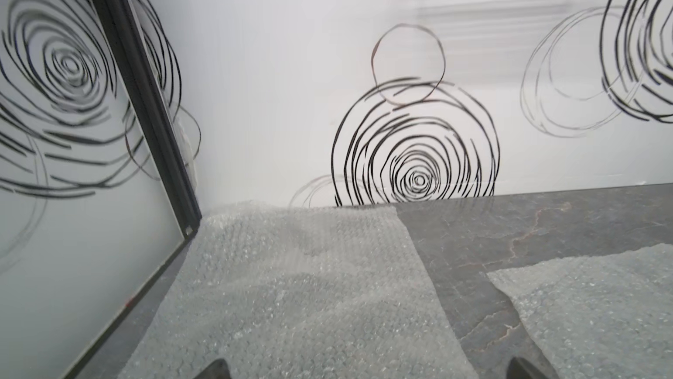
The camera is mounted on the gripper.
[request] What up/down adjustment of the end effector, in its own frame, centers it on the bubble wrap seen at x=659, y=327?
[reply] Down by 13.1 cm.
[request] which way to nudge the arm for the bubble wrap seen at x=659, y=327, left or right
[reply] Right.
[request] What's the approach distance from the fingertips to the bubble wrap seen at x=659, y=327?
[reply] 12.8 cm.
